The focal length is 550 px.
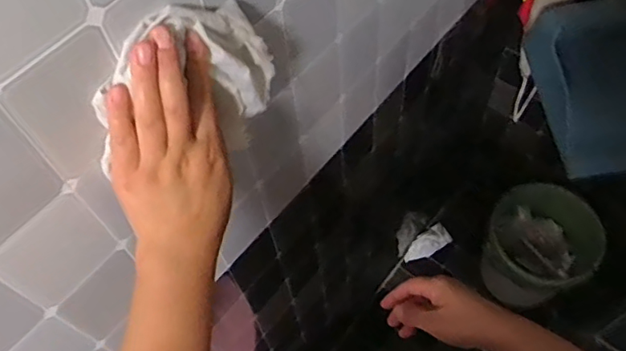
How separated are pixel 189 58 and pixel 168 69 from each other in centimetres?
2.9

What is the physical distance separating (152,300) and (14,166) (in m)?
0.122

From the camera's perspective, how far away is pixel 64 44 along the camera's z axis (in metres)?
0.326

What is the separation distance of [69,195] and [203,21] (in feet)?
0.508

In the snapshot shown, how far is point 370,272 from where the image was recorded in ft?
4.766

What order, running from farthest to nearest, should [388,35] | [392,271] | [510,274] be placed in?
[392,271]
[510,274]
[388,35]

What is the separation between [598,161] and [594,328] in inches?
29.30

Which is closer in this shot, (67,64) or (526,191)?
(67,64)

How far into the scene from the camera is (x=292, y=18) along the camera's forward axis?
0.490 m

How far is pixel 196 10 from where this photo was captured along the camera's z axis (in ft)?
1.266

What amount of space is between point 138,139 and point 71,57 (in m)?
0.069

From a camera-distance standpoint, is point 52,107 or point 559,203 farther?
point 559,203

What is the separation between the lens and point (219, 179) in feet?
1.353

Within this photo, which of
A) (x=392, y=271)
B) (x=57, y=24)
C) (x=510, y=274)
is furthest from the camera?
(x=392, y=271)

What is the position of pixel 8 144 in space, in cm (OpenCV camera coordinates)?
(-18.2, -1.8, 33.1)

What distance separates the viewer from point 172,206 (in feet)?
1.289

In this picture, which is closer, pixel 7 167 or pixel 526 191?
pixel 7 167

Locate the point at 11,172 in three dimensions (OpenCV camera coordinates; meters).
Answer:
(-0.187, -0.002, 0.343)

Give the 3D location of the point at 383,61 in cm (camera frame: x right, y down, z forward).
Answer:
(8.8, -14.4, 69.7)

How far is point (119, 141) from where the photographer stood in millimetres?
375

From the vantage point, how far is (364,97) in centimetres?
71.1

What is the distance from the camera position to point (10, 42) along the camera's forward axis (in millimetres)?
299

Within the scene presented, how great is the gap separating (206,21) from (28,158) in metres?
0.150
